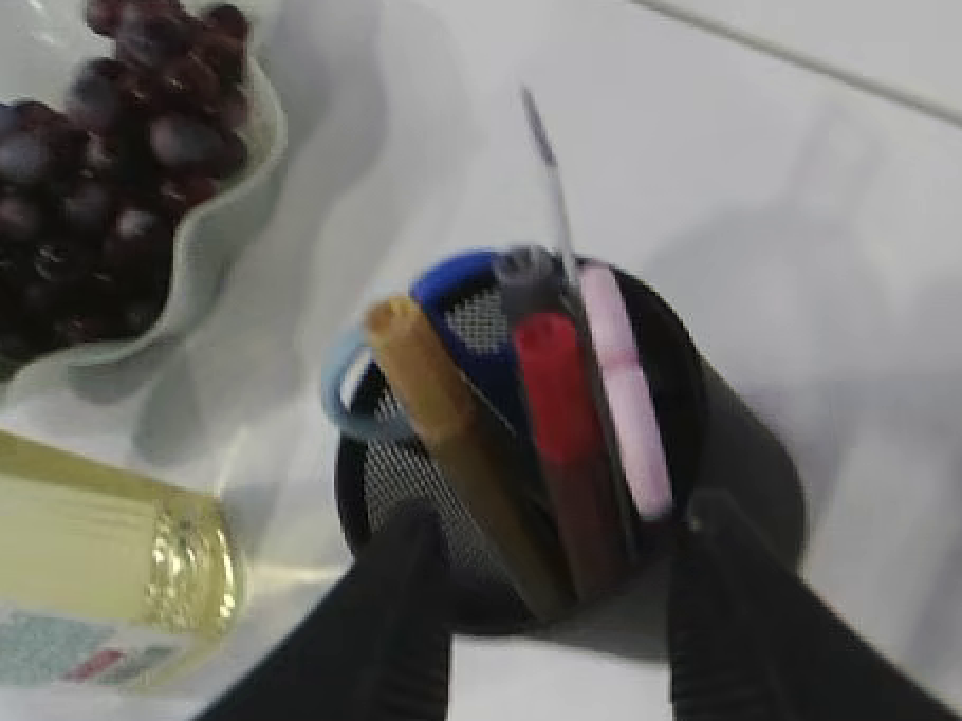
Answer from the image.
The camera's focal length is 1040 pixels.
Compared with the fingertips, the holder at (717,440) sits off to the side by 3.4 cm right.
Looking down the gripper's axis, the fingertips are behind the holder at (717,440) by 7.4 cm.
